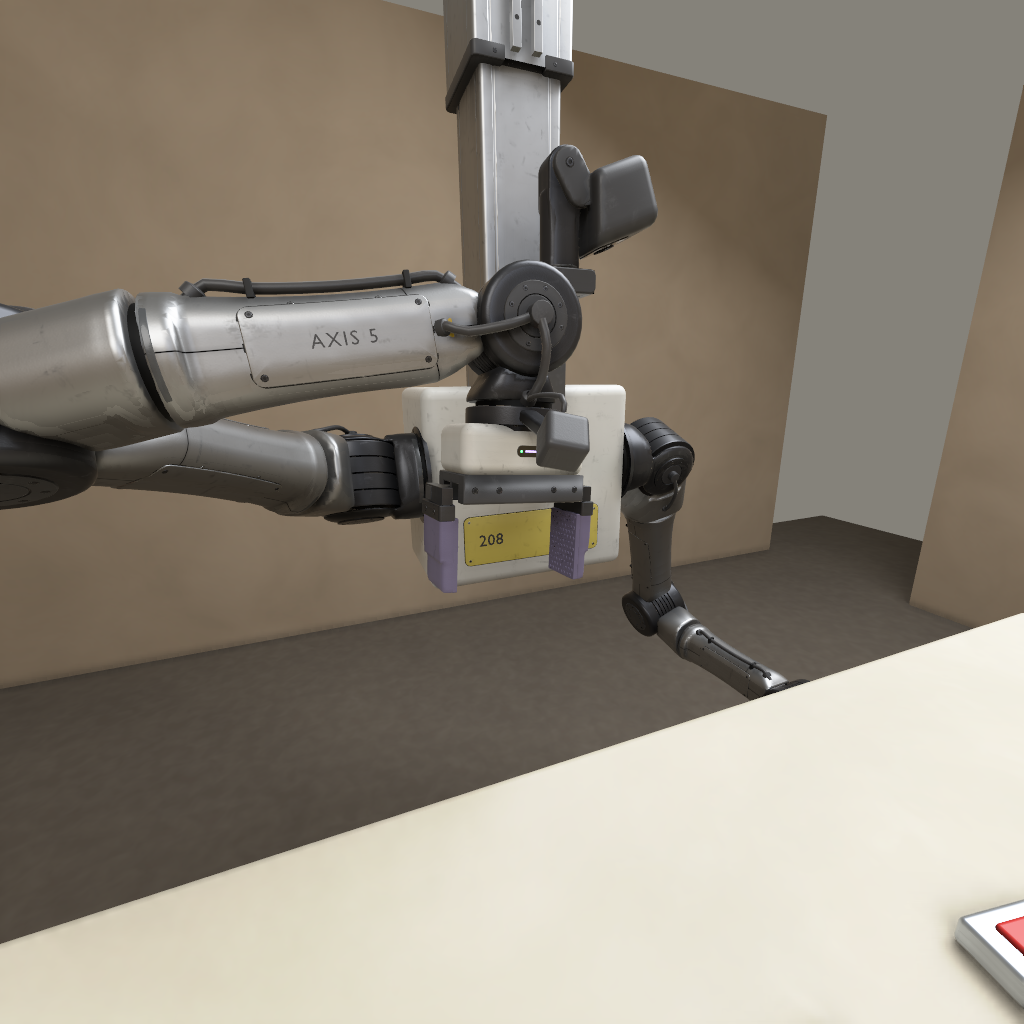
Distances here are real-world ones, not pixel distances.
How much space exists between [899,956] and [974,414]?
7.971ft

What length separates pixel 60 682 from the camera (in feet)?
5.617

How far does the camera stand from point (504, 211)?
0.608m

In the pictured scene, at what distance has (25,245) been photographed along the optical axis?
1440 mm

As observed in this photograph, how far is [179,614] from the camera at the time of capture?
1832 millimetres

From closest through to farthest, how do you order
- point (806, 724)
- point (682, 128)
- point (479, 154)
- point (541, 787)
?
point (541, 787) → point (806, 724) → point (479, 154) → point (682, 128)

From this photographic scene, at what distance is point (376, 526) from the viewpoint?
2.027m

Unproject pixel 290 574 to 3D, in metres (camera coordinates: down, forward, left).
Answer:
(0.253, 1.946, 0.896)

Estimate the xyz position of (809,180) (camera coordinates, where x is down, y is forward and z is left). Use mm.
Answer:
(-1660, 2410, -1490)

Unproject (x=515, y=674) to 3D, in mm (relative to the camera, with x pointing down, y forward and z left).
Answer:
(581, 1722, -13)

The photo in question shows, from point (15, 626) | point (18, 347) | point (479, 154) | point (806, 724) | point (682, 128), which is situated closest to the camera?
point (18, 347)

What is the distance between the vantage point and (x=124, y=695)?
1635 mm

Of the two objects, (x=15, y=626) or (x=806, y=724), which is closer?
(x=806, y=724)

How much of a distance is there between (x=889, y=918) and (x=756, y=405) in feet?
9.055

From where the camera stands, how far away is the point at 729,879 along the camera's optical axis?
0.270m

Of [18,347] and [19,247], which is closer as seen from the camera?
[18,347]

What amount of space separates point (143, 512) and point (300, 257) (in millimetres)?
1062

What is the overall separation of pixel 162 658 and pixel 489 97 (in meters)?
2.113

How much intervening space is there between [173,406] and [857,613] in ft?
8.487

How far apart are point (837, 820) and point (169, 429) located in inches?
18.66

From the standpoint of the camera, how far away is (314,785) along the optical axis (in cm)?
125.7

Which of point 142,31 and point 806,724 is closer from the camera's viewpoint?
point 806,724

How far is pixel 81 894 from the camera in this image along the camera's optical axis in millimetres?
995
